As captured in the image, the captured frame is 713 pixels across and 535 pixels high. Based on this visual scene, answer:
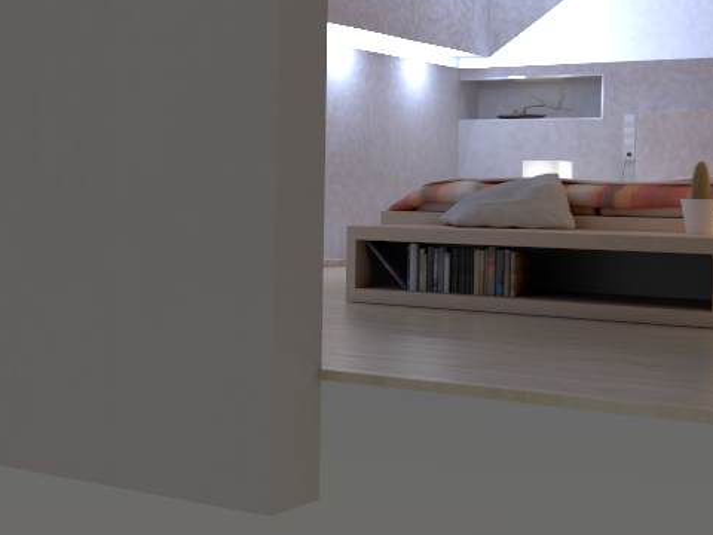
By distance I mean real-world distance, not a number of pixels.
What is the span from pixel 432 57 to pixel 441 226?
3487 millimetres

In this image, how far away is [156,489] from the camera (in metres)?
3.32

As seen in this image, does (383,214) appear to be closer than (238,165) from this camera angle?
No

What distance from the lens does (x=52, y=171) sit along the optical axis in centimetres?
347

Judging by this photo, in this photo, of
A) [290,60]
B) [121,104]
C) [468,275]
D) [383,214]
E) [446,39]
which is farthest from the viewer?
[446,39]

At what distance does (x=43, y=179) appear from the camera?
3.49 meters

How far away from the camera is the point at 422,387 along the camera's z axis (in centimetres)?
315

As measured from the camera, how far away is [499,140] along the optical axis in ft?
29.4

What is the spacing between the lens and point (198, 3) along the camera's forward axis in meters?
3.20

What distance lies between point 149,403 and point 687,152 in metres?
5.60

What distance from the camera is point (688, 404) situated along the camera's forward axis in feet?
9.47

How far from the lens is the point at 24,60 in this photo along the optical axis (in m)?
3.51

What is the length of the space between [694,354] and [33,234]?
1875 mm

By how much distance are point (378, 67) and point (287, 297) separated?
16.8 ft

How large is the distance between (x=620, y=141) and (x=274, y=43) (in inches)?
226

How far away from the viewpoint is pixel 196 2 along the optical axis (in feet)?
10.5

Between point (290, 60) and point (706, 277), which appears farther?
point (706, 277)

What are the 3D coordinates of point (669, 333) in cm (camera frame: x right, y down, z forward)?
(101, 21, 437)

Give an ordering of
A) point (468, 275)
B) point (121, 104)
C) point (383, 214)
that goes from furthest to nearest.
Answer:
point (383, 214) → point (468, 275) → point (121, 104)

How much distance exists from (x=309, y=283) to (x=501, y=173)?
5844mm

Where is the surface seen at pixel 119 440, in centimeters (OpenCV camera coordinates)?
(-61, 44, 338)

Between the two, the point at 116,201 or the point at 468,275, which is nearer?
the point at 116,201

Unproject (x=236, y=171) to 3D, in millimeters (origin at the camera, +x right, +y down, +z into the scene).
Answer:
(-288, -231, 3158)
